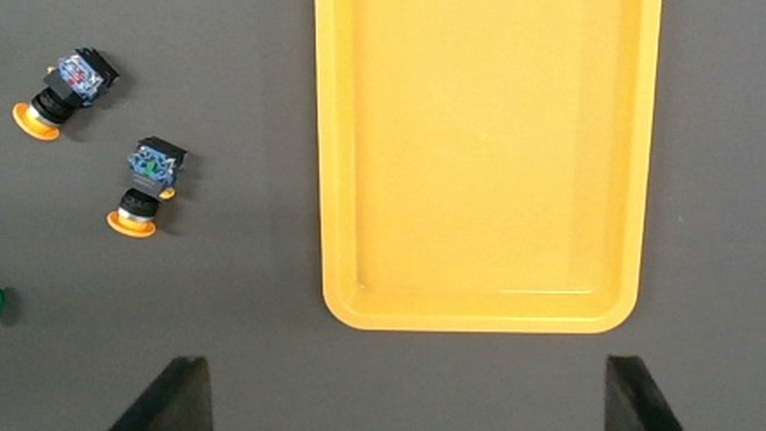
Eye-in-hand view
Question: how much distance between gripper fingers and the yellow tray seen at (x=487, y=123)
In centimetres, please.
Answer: 40.8 centimeters

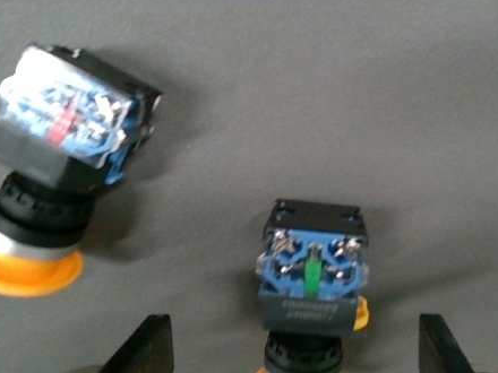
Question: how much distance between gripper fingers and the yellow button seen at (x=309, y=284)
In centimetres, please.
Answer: 2.8 centimeters

